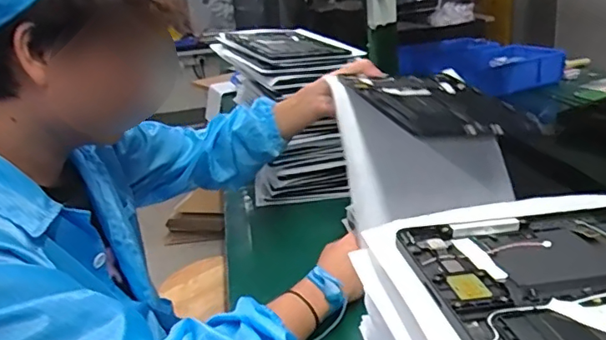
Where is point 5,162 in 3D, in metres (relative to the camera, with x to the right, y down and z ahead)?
(-0.305, -0.007, 0.545)

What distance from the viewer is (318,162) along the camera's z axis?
990mm

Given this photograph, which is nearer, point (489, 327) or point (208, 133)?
point (489, 327)

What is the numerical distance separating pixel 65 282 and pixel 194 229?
1.990 metres

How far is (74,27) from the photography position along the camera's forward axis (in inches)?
19.33

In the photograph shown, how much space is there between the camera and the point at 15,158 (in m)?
0.573

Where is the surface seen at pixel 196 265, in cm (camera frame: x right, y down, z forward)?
(-27.7, 24.9, 138.5)

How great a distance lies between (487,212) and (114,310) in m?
0.342

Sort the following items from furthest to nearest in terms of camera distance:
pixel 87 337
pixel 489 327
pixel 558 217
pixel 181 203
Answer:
pixel 181 203 > pixel 87 337 > pixel 558 217 > pixel 489 327

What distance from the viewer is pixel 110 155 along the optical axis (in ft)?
2.412

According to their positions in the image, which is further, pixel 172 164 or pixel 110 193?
pixel 172 164

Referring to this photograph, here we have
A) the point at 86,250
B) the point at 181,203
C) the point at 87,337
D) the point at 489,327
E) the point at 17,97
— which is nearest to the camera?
the point at 489,327

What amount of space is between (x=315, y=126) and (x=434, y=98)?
33.5 centimetres

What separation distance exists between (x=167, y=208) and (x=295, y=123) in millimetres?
1670

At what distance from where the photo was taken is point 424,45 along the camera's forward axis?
2.122 metres

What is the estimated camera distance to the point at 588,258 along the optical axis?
0.265 m

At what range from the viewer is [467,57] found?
73.96 inches

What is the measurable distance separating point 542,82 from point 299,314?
4.444 ft

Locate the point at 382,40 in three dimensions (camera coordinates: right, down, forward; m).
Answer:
(0.138, -0.225, 0.923)

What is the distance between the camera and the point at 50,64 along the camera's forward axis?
1.654ft

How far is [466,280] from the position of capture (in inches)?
9.83

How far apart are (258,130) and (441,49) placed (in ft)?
4.744

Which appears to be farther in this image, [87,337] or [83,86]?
[83,86]
